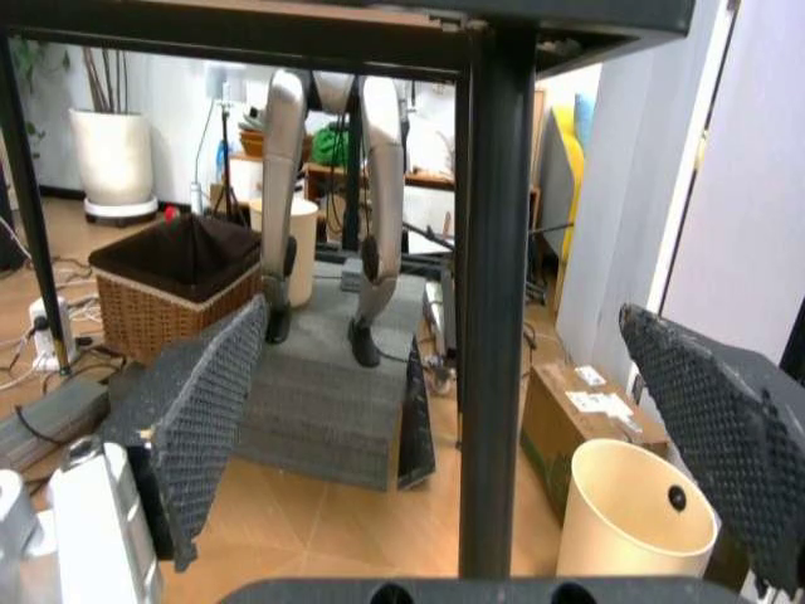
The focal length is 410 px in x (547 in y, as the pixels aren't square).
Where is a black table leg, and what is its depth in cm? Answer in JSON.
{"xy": [501, 84], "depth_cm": 27.3}
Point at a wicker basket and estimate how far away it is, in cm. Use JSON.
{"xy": [146, 317], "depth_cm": 103.6}
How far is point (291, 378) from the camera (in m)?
1.117
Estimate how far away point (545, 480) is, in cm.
102.5
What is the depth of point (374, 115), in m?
0.990
